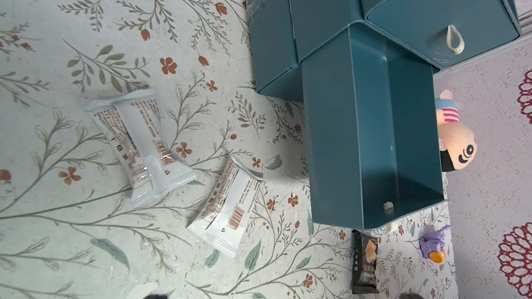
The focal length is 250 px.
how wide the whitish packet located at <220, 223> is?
43 mm.
